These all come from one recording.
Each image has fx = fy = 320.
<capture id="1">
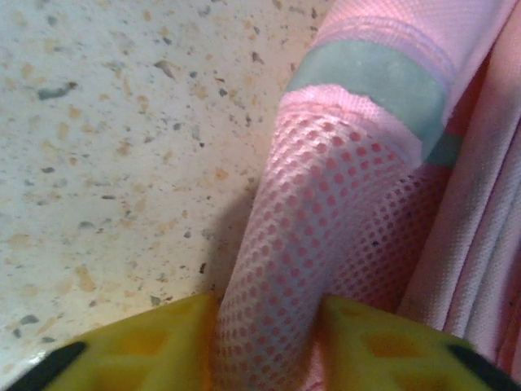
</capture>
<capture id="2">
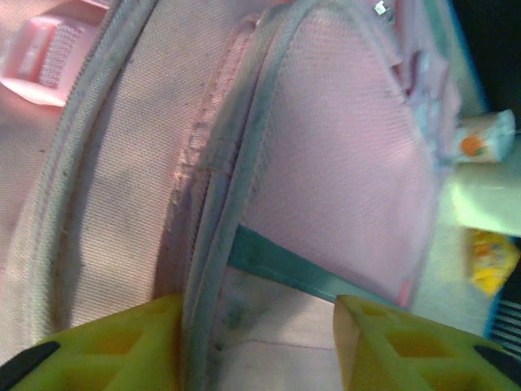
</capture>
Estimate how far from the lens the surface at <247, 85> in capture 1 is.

8.9 centimeters

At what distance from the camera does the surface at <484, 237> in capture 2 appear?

55.1 centimeters

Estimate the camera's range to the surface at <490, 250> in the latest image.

53.4 centimeters

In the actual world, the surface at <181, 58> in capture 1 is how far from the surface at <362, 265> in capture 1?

7.6 centimeters

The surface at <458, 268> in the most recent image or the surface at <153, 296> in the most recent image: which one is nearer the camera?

the surface at <153, 296> in the most recent image

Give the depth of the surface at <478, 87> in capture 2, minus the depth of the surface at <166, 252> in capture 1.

44.9 centimeters

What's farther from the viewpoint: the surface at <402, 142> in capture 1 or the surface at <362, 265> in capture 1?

the surface at <362, 265> in capture 1

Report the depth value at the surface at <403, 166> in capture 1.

6.7 centimeters

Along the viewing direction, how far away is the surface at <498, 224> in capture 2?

50.0 centimeters

